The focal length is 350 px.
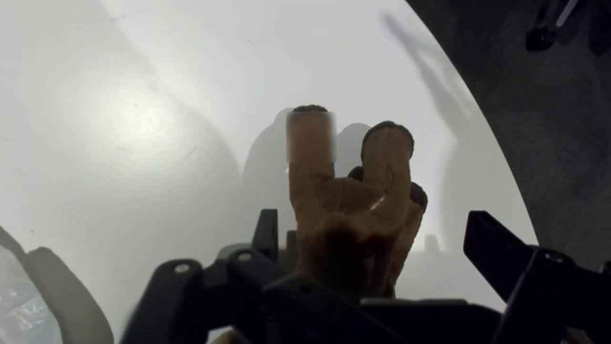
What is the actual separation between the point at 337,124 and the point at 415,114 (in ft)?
0.197

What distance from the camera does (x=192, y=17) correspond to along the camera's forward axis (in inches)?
9.13

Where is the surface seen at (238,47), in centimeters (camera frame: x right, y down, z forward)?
(-4.5, -8.3, 23.6)

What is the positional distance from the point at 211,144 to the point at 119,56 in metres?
0.079

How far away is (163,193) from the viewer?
22.2 cm

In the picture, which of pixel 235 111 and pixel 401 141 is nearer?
pixel 401 141

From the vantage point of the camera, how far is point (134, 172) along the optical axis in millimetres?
220

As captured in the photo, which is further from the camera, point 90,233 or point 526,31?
point 526,31

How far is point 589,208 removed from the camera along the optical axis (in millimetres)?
1212

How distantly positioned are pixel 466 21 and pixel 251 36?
115.8 centimetres

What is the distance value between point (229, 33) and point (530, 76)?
1280 millimetres

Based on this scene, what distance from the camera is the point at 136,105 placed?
0.222 metres

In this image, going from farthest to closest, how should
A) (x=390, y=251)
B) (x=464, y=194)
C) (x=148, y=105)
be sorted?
1. (x=464, y=194)
2. (x=148, y=105)
3. (x=390, y=251)

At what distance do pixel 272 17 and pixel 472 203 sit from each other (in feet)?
0.650

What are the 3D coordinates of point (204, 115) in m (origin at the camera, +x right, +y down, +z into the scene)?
(-0.066, -0.037, 0.230)

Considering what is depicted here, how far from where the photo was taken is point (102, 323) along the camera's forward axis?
0.213 m

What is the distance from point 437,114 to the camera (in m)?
0.261

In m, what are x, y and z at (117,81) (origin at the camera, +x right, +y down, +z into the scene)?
(-0.118, -0.057, 0.221)

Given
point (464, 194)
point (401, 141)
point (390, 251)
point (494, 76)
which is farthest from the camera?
point (494, 76)

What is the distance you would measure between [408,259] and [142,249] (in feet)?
0.589

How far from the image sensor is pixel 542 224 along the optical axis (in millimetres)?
1171

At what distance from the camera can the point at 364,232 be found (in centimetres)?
15.0
